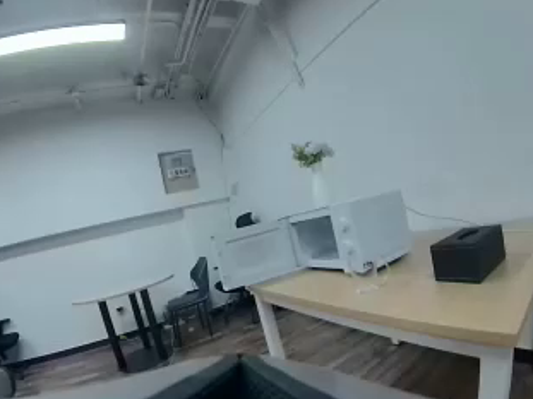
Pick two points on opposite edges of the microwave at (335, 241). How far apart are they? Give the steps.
Real size ≈ 76.8 cm
Opposite edges: (220, 270), (407, 224)
Apparent size = √((407 − 220)² + (270 − 224)²) = 193 px
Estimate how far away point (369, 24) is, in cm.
126.8
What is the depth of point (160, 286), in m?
3.169
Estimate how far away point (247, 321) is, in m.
2.824
